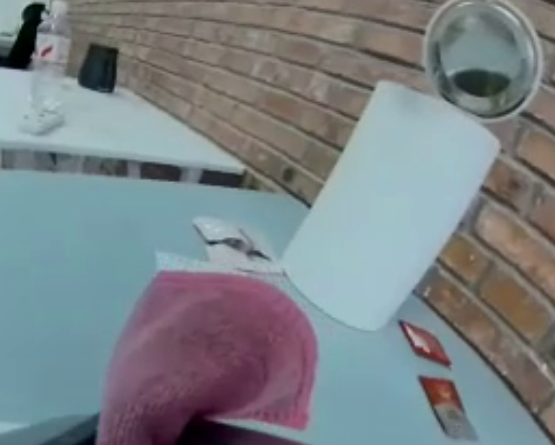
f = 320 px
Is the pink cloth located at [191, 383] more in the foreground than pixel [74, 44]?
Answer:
yep
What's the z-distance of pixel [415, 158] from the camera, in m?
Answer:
0.286 meters
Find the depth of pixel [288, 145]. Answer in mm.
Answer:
688 millimeters
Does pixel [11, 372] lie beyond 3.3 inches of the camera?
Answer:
yep
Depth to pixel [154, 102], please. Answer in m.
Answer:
1.021 meters
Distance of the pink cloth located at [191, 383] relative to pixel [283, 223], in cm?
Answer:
42.5 centimeters
